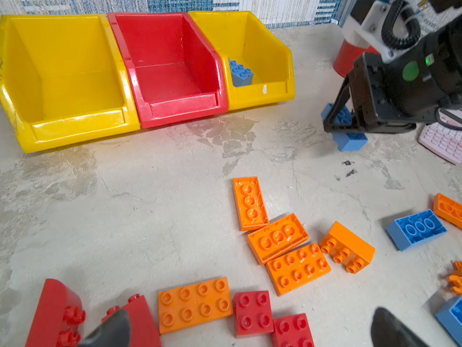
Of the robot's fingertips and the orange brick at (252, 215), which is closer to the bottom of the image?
The robot's fingertips.
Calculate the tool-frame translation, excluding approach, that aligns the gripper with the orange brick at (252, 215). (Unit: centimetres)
Right: 0.6 cm / down: 7.8 cm.
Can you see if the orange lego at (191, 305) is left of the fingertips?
Yes.
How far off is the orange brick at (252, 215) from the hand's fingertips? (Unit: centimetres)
19.4 cm.
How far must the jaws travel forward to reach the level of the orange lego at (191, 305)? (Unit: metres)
0.088 m.
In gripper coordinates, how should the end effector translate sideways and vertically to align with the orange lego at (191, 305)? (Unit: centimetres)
Left: 5.0 cm / down: 10.6 cm.
